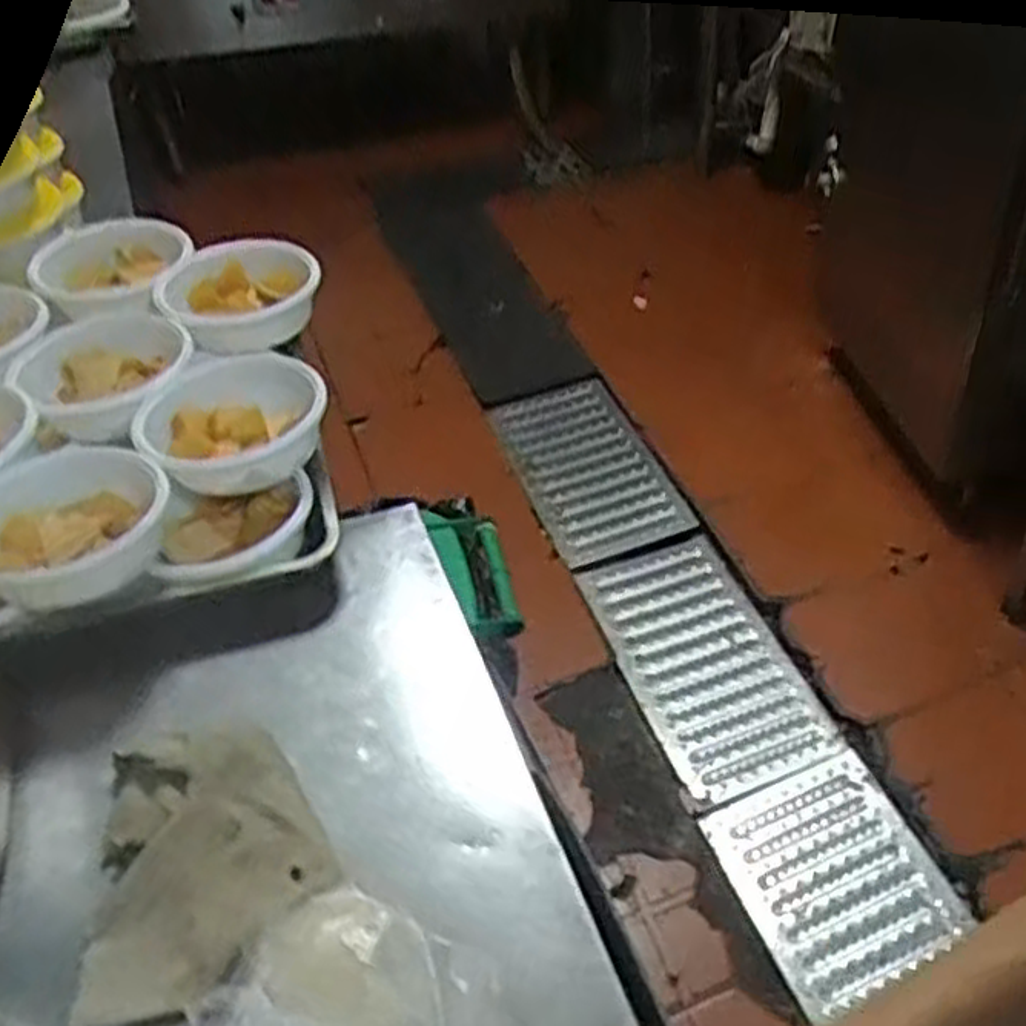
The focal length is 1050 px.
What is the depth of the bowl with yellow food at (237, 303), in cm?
120.7
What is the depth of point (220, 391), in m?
0.96
